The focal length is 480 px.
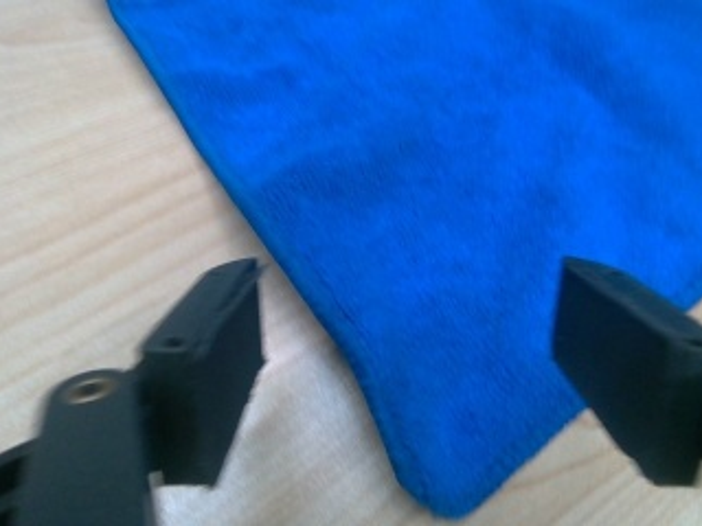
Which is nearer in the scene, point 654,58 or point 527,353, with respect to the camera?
point 527,353

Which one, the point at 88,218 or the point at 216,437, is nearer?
the point at 216,437

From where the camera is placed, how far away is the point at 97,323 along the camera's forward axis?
0.133 metres

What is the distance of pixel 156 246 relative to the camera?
0.146 metres

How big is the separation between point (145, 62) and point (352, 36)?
84mm

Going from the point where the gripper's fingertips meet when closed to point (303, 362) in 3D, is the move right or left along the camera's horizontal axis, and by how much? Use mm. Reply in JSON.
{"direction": "left", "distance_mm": 25}

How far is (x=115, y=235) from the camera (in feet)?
0.484

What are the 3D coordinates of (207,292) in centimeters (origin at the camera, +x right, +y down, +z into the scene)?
(-2.5, 0.5, 8.4)

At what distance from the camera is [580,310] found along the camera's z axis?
0.293 ft

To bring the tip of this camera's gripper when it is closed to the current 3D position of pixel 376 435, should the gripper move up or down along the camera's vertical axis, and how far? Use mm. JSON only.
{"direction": "down", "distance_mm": 38}

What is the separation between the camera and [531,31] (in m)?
0.204

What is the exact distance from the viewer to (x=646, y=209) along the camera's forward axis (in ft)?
0.533

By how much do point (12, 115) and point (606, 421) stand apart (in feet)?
0.675

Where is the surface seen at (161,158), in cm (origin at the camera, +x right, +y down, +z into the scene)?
(-6.5, -3.6, 16.4)

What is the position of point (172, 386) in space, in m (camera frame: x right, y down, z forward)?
(-0.025, 0.017, 0.066)

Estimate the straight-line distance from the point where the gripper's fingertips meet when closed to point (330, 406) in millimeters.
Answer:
38

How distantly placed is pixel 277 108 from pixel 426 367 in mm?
109

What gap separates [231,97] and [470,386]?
133 millimetres

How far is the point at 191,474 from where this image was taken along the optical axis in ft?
0.230

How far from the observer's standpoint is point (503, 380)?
130 millimetres

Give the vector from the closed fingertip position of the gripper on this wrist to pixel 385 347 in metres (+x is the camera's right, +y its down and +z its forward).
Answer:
(-0.002, 0.017, 0.021)

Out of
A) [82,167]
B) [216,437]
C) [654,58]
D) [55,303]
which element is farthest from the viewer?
[654,58]

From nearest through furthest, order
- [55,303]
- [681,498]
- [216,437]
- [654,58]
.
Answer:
1. [216,437]
2. [681,498]
3. [55,303]
4. [654,58]

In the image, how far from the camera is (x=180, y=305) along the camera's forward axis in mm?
79

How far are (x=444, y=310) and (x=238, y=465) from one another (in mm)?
70

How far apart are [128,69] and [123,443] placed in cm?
17.5

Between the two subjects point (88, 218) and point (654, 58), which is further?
point (654, 58)
